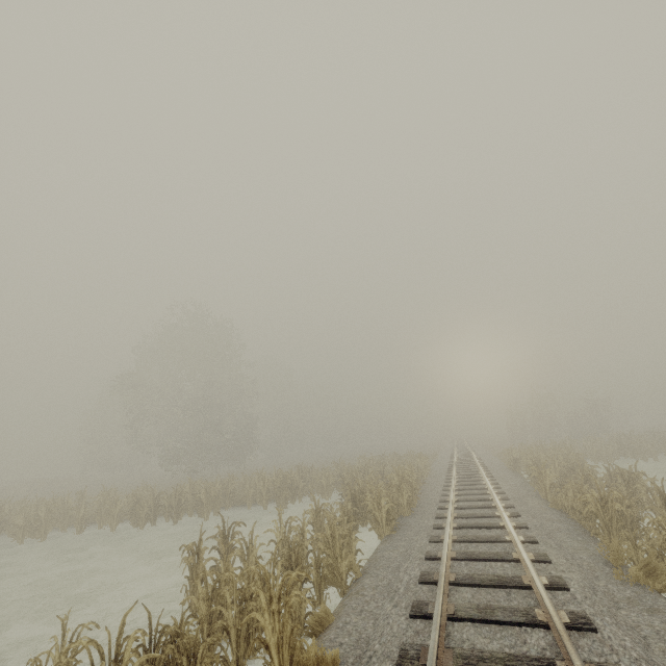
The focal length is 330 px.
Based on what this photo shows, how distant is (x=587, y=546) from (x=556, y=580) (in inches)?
112

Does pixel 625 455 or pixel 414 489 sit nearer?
pixel 414 489

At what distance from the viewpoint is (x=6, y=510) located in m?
18.4

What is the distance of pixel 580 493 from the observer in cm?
1116

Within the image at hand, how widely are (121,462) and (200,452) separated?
2182 centimetres

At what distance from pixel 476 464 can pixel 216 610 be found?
70.8ft

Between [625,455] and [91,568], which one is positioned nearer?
[91,568]

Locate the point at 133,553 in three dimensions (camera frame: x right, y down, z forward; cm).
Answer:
(-789, 872, 1319)

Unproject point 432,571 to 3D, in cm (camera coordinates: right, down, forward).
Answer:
(199, 479, 668)

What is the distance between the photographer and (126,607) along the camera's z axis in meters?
8.73

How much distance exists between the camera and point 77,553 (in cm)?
1390

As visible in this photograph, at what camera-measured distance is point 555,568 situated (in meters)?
6.43

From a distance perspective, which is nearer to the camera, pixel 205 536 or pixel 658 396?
pixel 205 536

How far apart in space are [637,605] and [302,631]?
5.63 metres

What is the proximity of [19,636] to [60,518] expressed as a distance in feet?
42.6

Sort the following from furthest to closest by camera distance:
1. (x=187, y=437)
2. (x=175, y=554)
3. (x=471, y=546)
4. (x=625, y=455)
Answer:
1. (x=187, y=437)
2. (x=625, y=455)
3. (x=175, y=554)
4. (x=471, y=546)

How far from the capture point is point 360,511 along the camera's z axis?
523 inches

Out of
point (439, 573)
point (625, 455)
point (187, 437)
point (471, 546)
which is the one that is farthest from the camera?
point (187, 437)

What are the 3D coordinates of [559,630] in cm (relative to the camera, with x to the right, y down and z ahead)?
(285, 374, 419)
